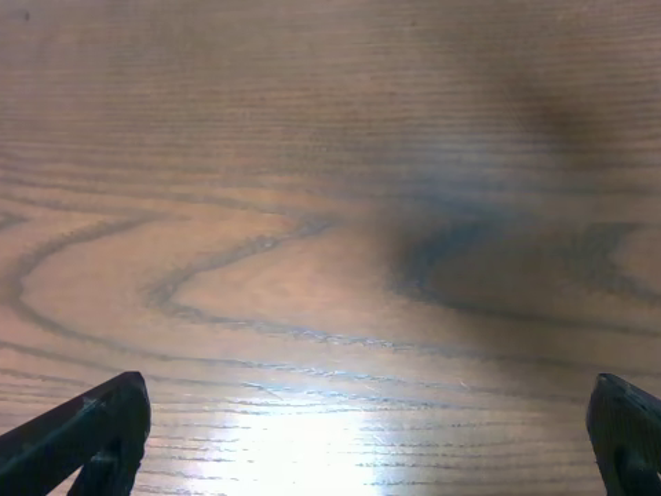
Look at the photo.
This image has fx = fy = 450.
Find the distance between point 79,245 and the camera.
Roughly 0.275 m
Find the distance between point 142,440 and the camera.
Roughly 0.096 m
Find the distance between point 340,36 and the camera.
Roughly 0.272 m
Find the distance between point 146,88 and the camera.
Roughly 0.289 m
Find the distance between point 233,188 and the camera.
Roughly 0.264 m
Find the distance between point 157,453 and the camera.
Roughly 0.241 m
